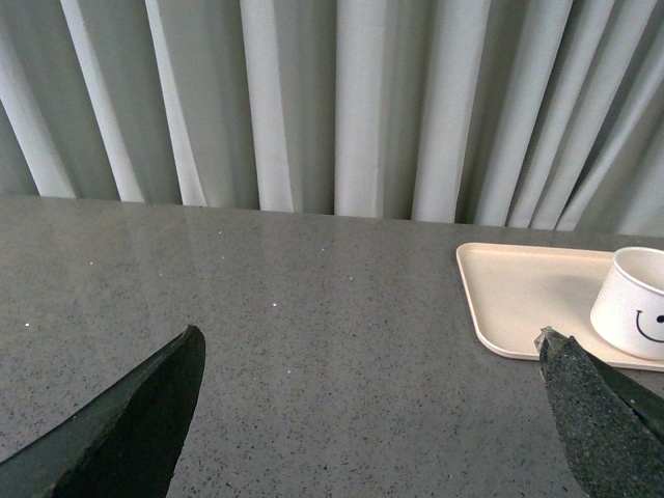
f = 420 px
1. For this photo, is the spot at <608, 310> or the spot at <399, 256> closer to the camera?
spot at <608, 310>
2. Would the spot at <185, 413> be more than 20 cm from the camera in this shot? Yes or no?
no
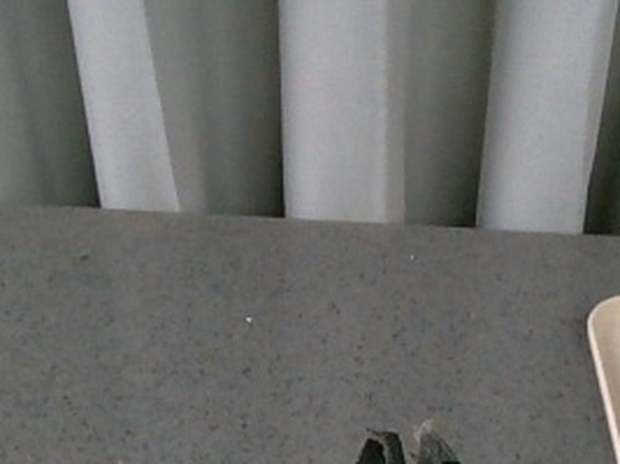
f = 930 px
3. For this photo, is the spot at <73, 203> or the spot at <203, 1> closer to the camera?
spot at <203, 1>
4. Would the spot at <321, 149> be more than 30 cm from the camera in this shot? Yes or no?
yes
